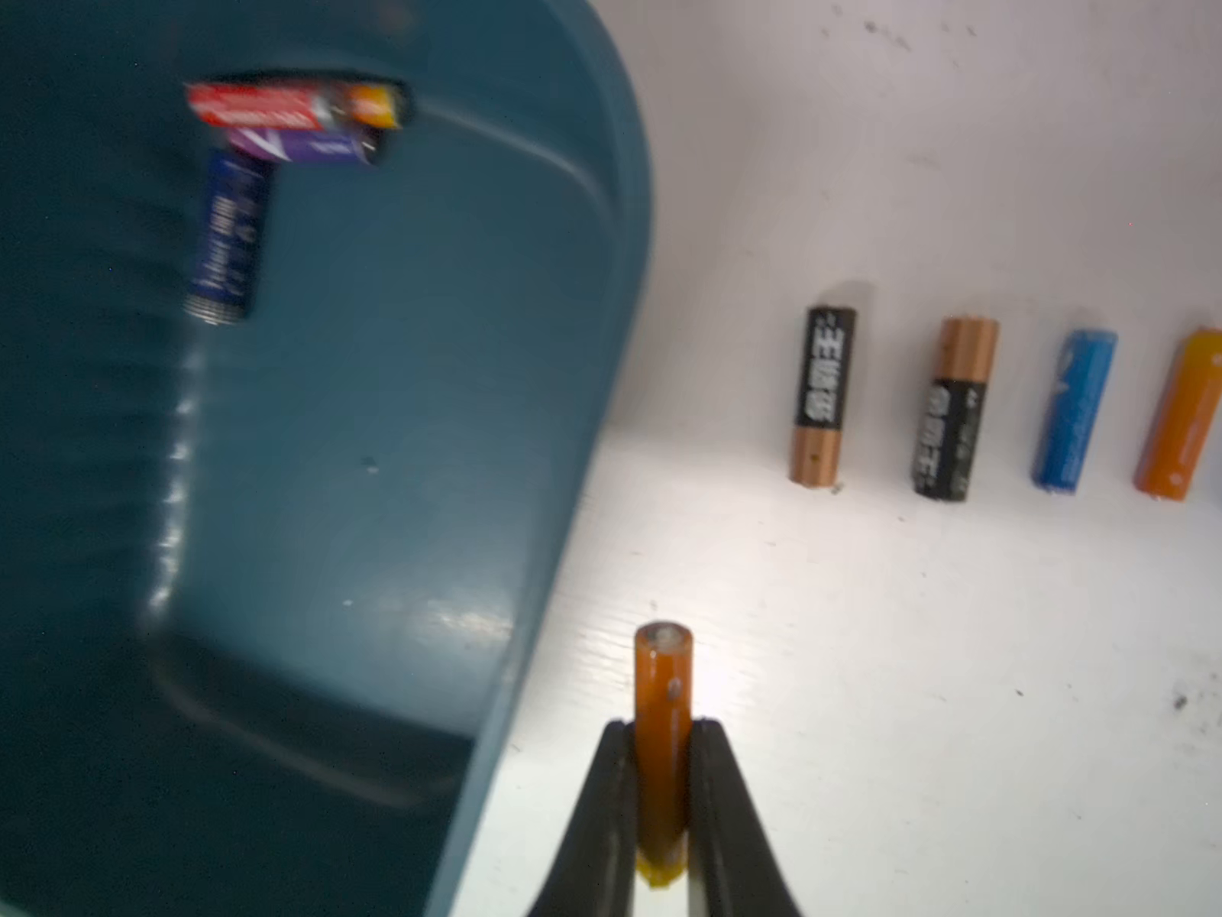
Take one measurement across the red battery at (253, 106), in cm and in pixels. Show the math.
Actual span ≈ 4.4 cm
Edges: (190, 106), (345, 107)
Span in pixels = √((345 − 190)² + (107 − 106)²) = 155 px
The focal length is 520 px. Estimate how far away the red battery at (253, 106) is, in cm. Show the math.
Depth = focal length × actual span / span in pixels = 520 × 4.4 / 155 = 14.8 cm
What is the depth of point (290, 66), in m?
0.152
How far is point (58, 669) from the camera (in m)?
0.159
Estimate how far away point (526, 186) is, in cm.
15.3
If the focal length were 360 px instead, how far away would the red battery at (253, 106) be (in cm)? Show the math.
Depth = focal length × actual span / span in pixels = 360 × 4.4 / 155 = 10.2 cm
